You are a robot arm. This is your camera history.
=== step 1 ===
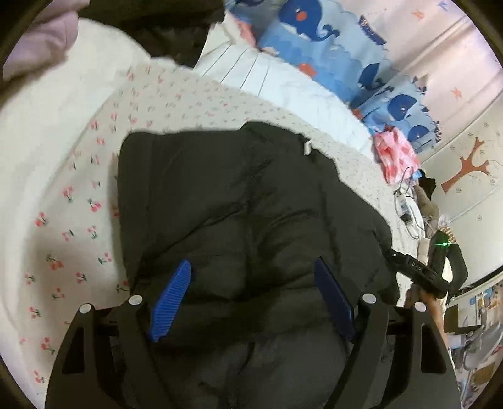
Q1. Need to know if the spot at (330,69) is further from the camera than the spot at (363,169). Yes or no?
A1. yes

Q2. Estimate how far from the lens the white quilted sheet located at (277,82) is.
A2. 55.4 cm

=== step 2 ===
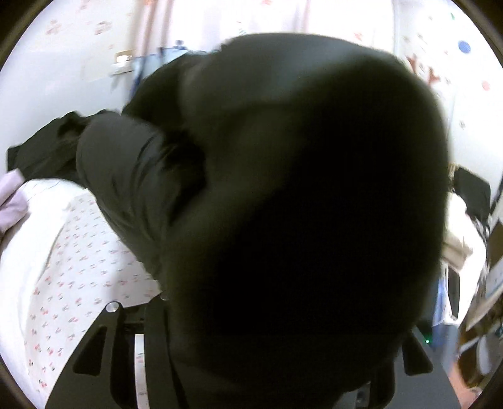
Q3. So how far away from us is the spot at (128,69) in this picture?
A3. 74.6 cm

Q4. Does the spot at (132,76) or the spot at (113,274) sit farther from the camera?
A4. the spot at (132,76)

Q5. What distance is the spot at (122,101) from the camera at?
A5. 85.1 cm

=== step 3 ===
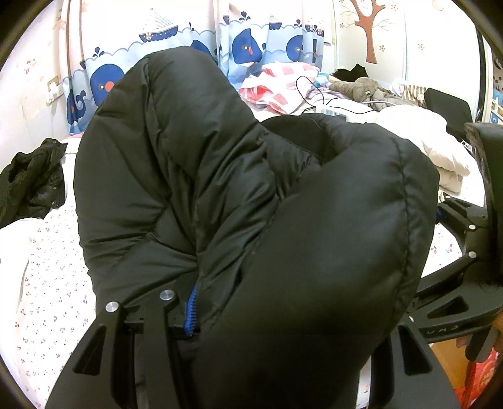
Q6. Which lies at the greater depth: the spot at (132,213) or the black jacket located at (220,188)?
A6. the spot at (132,213)

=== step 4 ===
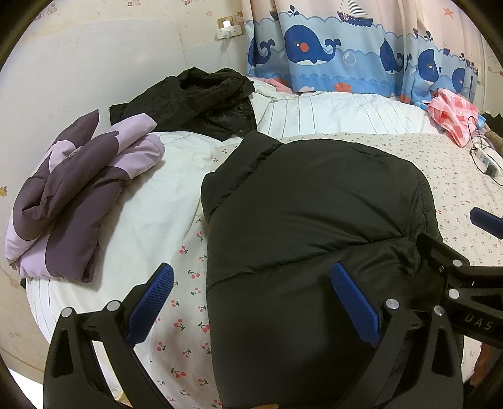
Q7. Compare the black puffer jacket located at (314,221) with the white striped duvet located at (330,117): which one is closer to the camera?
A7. the black puffer jacket

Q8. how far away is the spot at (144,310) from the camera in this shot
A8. 7.2 cm

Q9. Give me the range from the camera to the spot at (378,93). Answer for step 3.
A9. 62.6 cm

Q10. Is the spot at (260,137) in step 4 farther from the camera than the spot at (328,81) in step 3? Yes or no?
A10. no

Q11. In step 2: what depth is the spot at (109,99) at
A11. 81.1 cm

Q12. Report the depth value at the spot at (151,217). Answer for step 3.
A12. 15.5 cm

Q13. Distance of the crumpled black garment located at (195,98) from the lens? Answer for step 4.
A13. 50.3 cm

